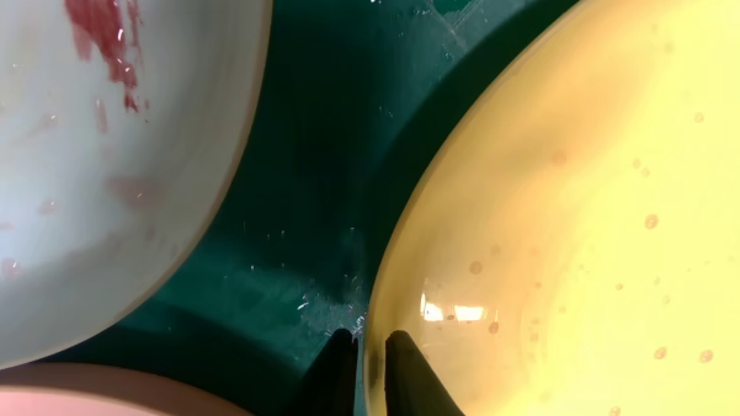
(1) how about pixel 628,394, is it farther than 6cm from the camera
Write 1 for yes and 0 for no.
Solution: 1
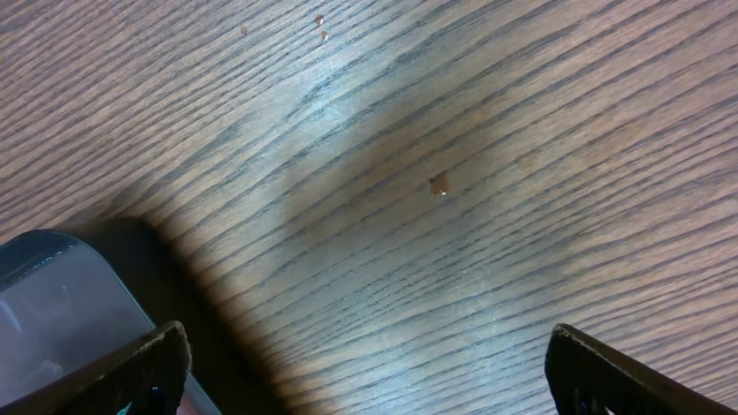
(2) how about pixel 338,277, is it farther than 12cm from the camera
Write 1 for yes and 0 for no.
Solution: 1
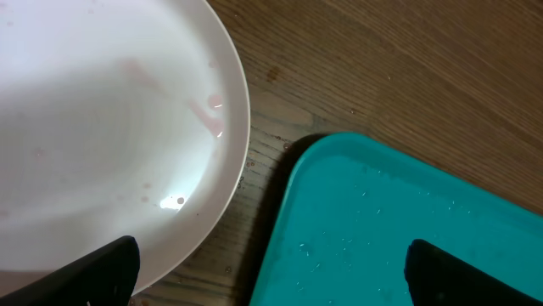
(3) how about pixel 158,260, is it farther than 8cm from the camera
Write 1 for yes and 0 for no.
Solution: 1
